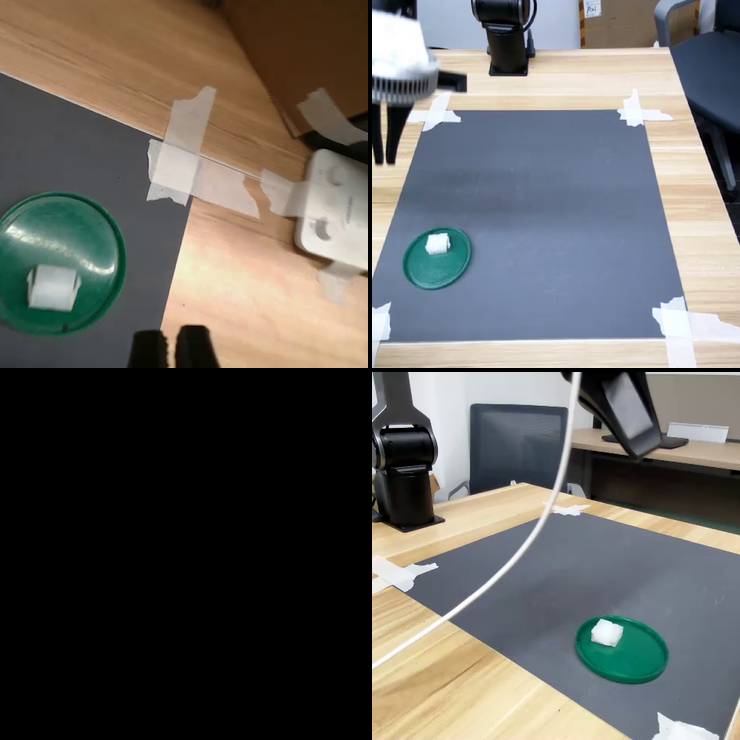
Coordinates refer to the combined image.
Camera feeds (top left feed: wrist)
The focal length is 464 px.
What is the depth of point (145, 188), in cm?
32.8
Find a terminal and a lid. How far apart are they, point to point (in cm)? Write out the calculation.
Terminal: at (51, 286), depth ~ 27.5 cm
Lid: at (53, 262), depth ~ 29.2 cm
Difference across the image ~ 1.2 cm
Depth difference = 29.2 - 27.5 = 1.7 cm
Straight-line distance = sqrt(difference across the image**2 + depth difference**2) = sqrt(1.2**2 + 1.7**2) = 2.1 cm
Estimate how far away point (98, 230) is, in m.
0.305
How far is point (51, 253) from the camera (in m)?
0.292
